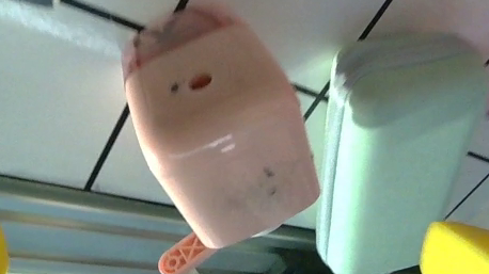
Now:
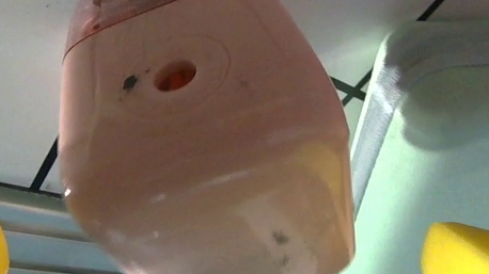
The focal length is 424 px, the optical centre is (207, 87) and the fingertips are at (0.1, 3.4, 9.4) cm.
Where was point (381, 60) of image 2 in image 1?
[334, 70]
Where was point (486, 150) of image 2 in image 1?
[409, 125]
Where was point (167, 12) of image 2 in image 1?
[188, 46]
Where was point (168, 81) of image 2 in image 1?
[196, 84]
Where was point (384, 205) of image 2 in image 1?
[350, 176]
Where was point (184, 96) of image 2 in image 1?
[206, 91]
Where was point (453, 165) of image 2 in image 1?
[388, 138]
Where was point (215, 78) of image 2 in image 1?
[222, 80]
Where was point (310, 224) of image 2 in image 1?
[285, 164]
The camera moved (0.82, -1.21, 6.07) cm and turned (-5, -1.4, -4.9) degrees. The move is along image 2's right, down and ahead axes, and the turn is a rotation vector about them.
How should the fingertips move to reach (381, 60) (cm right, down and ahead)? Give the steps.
In image 1: (334, 70)
Lens distortion: small
Corrected for the turn = (334, 70) rotated by (5, 1.4, 4.9) degrees = (349, 44)
Parallax in x = 349 − 381 = -32 px
Pixels from centre = 349 − 207 = 142 px
Depth = (focal length × move right − pixels from centre × move ahead) ÷ parallax = (424 × 0.82 − 142 × 6.07) ÷ (-32) = (347.68 − 861.94) ÷ (-32) = -514.26 ÷ (-32) = 16.1 cm
Right of the camera = (x − centre x) × depth ÷ focal length = (381 − 207) × 16.1 ÷ 424 = 6.6 cm
Down from the camera = (y − centre y) × depth ÷ focal length = (60 − 87) × 16.1 ÷ 424 = -1.0 cm
From the fingertips = (right, down, depth) − fingertips = (6.6, -1.0, 16.1) − (0.1, 3.4, 9.4) = (6.5, -4.4, 6.7) cm
Between the fingers? no
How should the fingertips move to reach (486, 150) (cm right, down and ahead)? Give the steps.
In image 1: (409, 125)
Lens distortion: small
Corrected for the turn = (409, 125) rotated by (5, 1.4, 4.9) degrees = (418, 106)
Parallax in x = 418 − 486 = -68 px
Pixels from centre = 418 − 207 = 211 px
Depth = (focal length × move right − pixels from centre × move ahead) ÷ parallax = (424 × 0.82 − 211 × 6.07) ÷ (-68) = (347.68 − 1280.77) ÷ (-68) = -933.09 ÷ (-68) = 13.7 cm
Right of the camera = (x − centre x) × depth ÷ focal length = (486 − 207) × 13.7 ÷ 424 = 9.0 cm
Down from the camera = (y − centre y) × depth ÷ focal length = (150 − 87) × 13.7 ÷ 424 = 2.0 cm
From the fingertips = (right, down, depth) − fingertips = (9.0, 2.0, 13.7) − (0.1, 3.4, 9.4) = (8.9, -1.4, 4.3) cm
Between the fingers? no
